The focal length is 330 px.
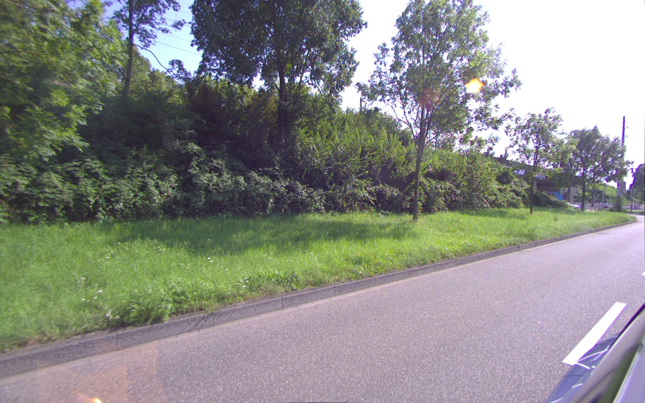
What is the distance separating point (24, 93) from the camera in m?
6.30

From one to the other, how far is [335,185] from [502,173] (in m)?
28.0

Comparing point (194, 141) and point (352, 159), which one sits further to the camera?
point (352, 159)

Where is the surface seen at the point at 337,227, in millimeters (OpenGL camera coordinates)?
(604, -922, -10534)

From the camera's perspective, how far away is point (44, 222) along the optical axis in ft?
26.8

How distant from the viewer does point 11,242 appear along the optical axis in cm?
691

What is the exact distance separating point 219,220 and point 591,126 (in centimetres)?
3779

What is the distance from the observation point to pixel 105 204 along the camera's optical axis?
886 centimetres

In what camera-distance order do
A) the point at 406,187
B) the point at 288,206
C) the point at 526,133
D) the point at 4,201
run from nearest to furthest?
the point at 4,201 → the point at 288,206 → the point at 406,187 → the point at 526,133

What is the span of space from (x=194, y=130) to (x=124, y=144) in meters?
2.72

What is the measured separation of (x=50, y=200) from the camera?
8.51 m

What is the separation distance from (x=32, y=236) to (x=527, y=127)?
26830 mm

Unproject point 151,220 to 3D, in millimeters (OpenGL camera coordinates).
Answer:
(-4875, -652, -9771)

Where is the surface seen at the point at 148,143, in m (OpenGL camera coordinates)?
(-6.28, 1.94, -12.38)

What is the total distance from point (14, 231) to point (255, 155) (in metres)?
9.06

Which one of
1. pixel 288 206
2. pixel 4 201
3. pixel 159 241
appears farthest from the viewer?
pixel 288 206

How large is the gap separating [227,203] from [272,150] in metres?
5.32

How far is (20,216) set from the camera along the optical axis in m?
8.92

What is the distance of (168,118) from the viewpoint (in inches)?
482

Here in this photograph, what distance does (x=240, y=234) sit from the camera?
8.59 meters

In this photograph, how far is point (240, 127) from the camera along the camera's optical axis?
50.2ft

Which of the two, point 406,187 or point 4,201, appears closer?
point 4,201

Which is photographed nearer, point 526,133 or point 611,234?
point 611,234
